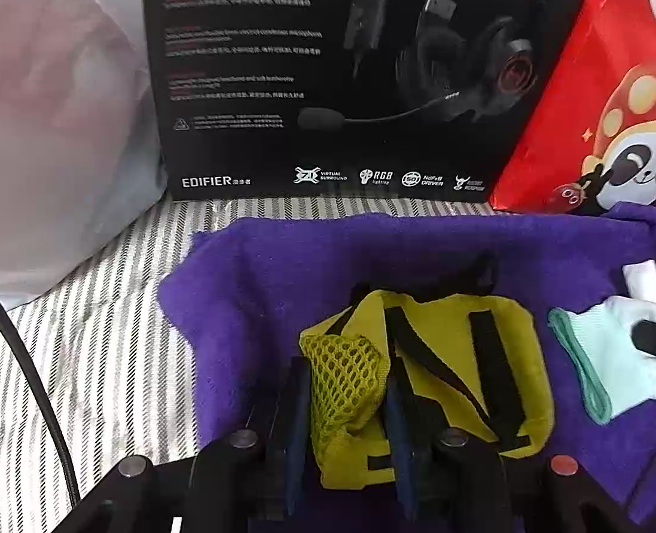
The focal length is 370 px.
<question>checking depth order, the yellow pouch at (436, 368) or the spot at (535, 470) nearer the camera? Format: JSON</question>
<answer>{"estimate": "spot at (535, 470)"}</answer>
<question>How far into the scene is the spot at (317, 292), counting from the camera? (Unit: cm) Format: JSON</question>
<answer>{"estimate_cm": 15.4}</answer>
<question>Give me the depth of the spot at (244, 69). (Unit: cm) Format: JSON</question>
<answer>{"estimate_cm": 14.6}</answer>
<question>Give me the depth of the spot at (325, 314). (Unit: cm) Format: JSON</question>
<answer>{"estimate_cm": 15.5}</answer>
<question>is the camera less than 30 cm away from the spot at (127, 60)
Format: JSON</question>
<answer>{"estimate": true}</answer>
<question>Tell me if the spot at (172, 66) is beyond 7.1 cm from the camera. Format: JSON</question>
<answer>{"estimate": true}</answer>
